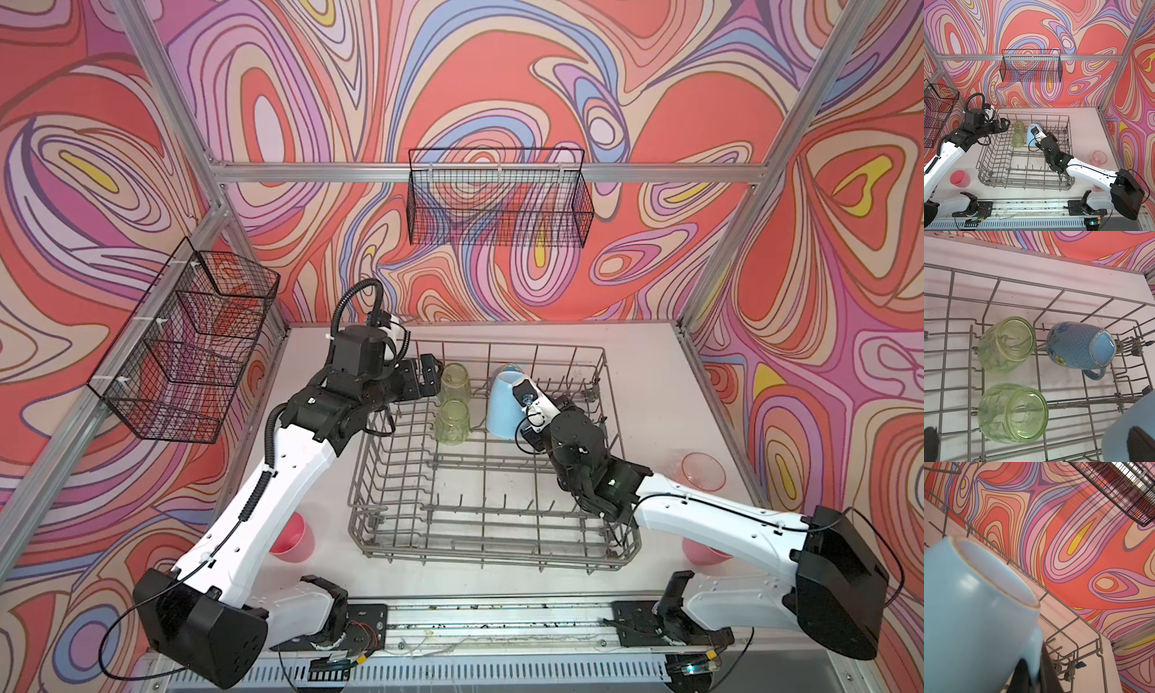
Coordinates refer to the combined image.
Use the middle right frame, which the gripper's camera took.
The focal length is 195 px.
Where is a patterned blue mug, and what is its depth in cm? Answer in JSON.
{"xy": [1079, 345], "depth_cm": 30.1}
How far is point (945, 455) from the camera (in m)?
0.304
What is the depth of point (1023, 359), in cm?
28.6
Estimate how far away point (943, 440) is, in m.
0.311
